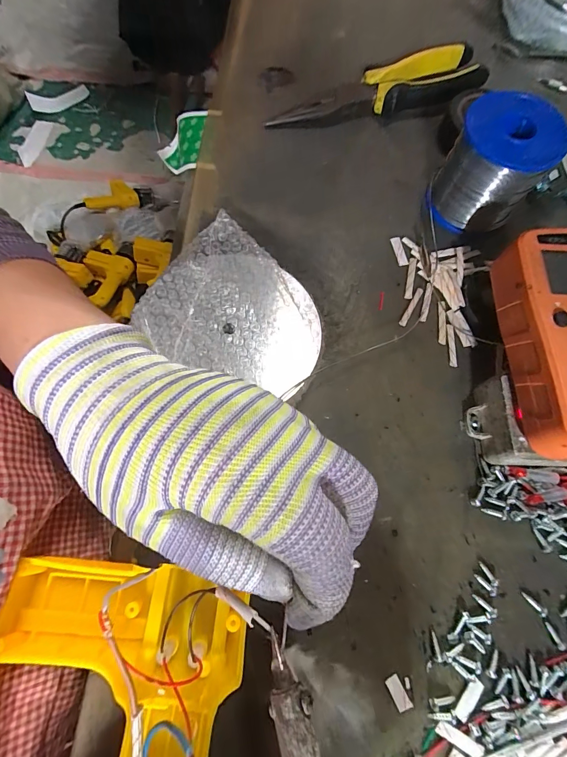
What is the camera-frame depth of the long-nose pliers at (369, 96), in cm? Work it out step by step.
Opposite edges: (263, 127), (472, 56)
Actual span across the line of sight ≈ 19.0 cm
Apparent span = √((472 - 263)² + (127 - 56)²) = 221 px
Focal length ≈ 350 px
Distance = focal length × actual span / apparent span = 350 × 19.0 / 221 = 30.1 cm
